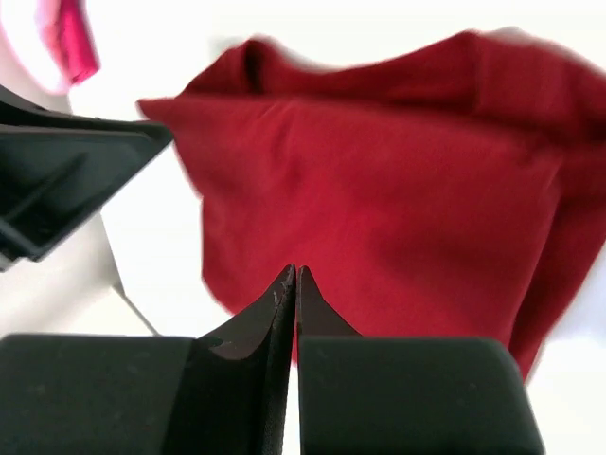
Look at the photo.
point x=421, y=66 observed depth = 15.4 centimetres
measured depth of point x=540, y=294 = 14.9 centimetres
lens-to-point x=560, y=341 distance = 16.0 centimetres
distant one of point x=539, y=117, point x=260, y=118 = Point x=260, y=118
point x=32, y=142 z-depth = 17.9 centimetres
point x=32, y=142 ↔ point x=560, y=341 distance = 26.2 centimetres
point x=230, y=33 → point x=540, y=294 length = 23.0 centimetres
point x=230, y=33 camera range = 24.0 centimetres
